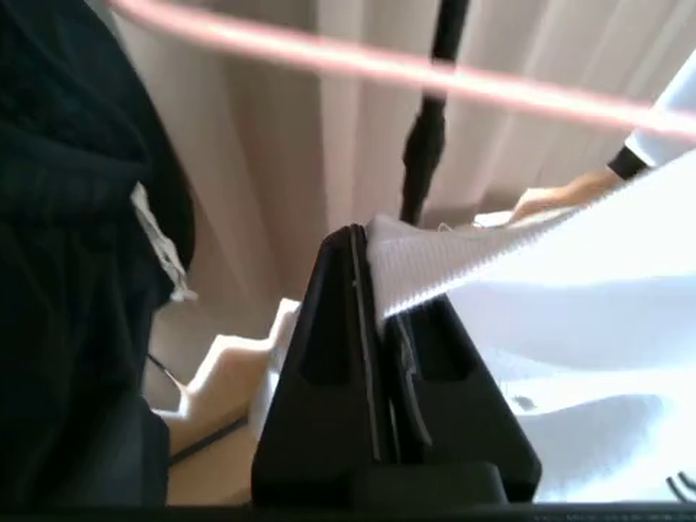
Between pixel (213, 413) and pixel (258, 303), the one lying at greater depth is pixel (213, 413).
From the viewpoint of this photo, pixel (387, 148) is 81 centimeters away.
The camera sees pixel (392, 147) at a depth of 80 centimeters.
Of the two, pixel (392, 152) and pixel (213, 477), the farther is pixel (213, 477).
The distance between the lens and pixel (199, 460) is 112 centimeters.
